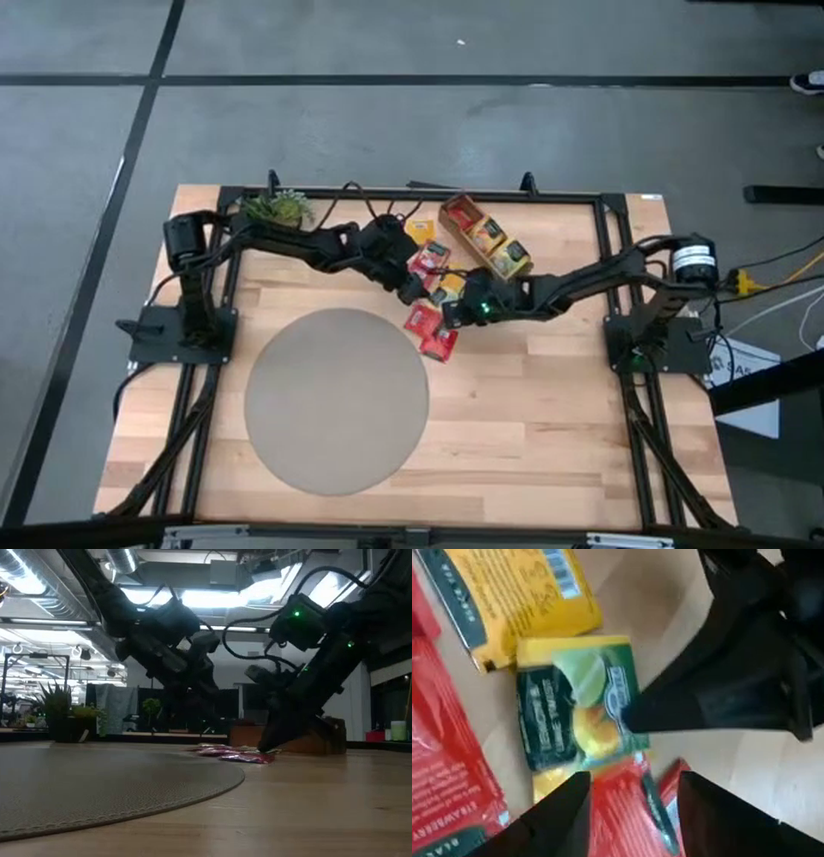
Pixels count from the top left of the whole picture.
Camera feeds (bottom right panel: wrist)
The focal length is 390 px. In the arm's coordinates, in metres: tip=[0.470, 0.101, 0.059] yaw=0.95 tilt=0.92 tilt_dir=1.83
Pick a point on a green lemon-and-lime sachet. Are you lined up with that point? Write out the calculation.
Green lemon-and-lime sachet: at (567, 718)
Spot straight below the gripper: (527, 804)
Gap right in the image ≈ 0.018 m
Gap up in the image ≈ 0.039 m
Image right, in the arm's axes = (cos(yaw), sin(yaw)) = (cos(0.95), sin(0.95)) = (0.582, 0.813)
Image up, in the arm's axes = (-sin(yaw), cos(yaw)) = (-0.813, 0.582)
Move = gap right × image right + gap up × image up = 0.018 × (0.582, 0.813) + 0.039 × (-0.813, 0.582) = (-0.021, 0.037) m
New position = tip + move = (0.470, 0.101) + (-0.021, 0.037) = (0.449, 0.138) m
Distance to move = √((-0.021)² + 0.037²) = 0.043 m
Lined up (within 0.02 m)? 0.043 ≥ 0.02, so no
